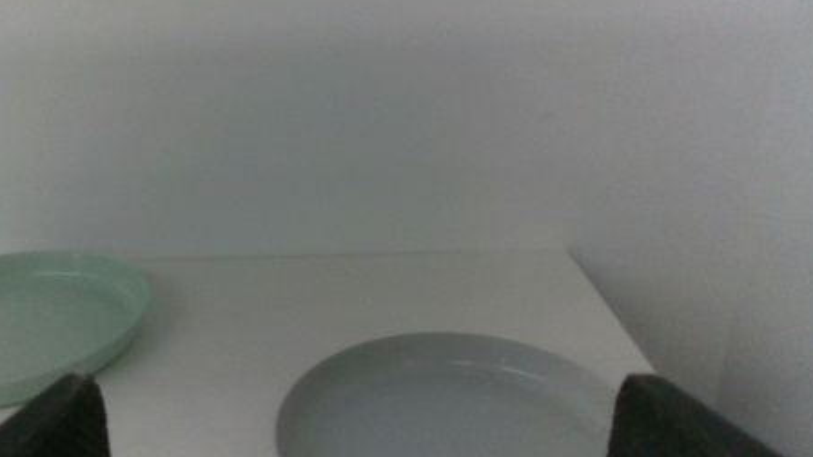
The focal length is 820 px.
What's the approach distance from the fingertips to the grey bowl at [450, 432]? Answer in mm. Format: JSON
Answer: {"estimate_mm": 271}
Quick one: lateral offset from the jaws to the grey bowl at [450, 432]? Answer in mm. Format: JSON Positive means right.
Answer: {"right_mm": 64}
